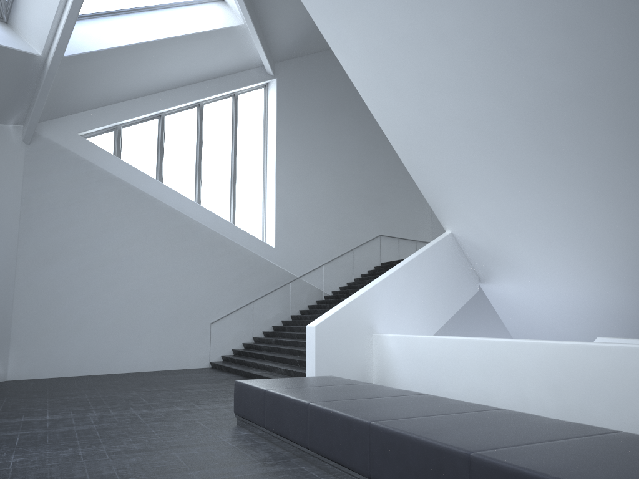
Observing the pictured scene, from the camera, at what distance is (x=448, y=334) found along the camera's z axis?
74.1 feet

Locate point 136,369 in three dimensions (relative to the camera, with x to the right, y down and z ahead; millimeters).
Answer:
(-4827, 3429, 14586)

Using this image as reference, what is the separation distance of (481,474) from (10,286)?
12423 mm

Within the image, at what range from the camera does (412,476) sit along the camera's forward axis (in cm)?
385

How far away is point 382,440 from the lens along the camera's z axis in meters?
4.21

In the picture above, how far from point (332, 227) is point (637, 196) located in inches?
479

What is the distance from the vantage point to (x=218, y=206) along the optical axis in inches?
690

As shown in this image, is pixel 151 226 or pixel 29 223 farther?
pixel 151 226

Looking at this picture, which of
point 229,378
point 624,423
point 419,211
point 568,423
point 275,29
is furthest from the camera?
point 419,211

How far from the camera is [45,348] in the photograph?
518 inches

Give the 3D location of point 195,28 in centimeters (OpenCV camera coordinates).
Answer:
(-335, -568, 1489)

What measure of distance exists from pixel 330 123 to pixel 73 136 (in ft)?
30.8

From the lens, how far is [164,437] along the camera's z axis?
6.51m

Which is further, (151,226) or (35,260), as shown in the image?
(151,226)

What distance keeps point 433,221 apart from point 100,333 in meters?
14.8

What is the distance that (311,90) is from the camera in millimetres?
20006

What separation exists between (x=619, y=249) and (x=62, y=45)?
1178 cm

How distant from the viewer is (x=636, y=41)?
6.65 metres

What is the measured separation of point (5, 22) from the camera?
11768 millimetres

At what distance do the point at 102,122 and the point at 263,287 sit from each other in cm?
678

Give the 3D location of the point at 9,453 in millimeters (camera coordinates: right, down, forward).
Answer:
(-3205, 2218, 5725)

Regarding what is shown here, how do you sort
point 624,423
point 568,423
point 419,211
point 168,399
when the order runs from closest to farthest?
point 568,423 → point 624,423 → point 168,399 → point 419,211

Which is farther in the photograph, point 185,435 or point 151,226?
point 151,226
